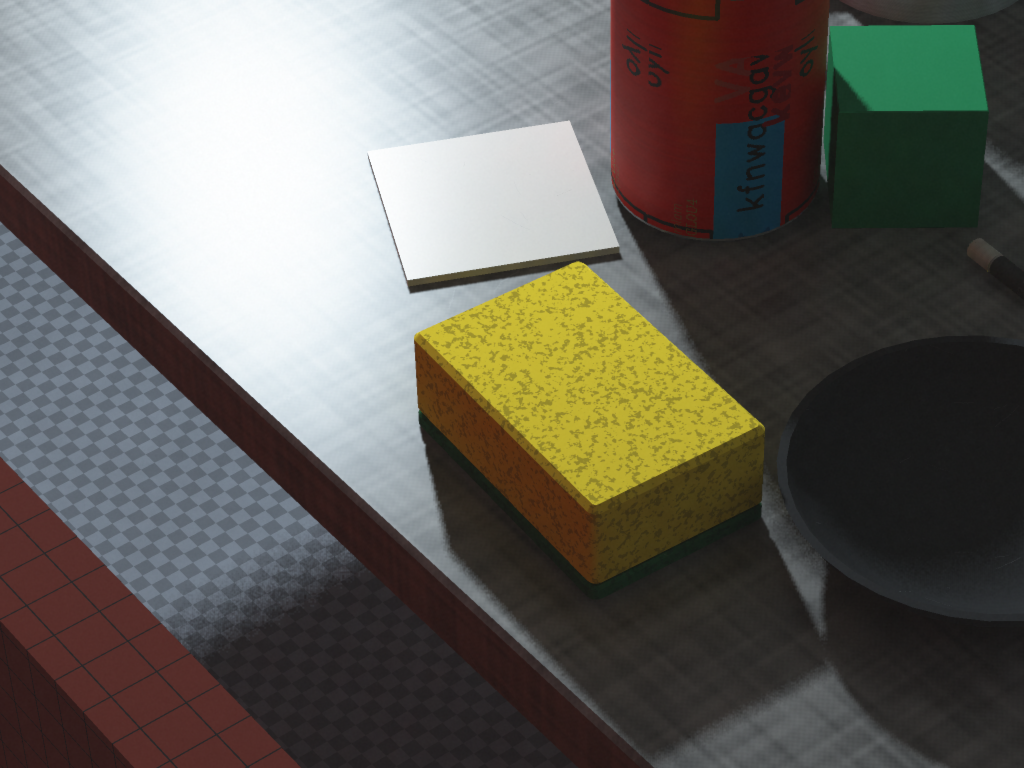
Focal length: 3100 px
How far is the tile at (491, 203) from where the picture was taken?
109.2 cm, roughly.
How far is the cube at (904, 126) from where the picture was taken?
105.1 cm, roughly.
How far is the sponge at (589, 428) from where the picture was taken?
94.9 cm, roughly.
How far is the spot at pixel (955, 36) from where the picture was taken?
107.9 cm, roughly.
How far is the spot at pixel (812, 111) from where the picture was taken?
105.6 cm, roughly.
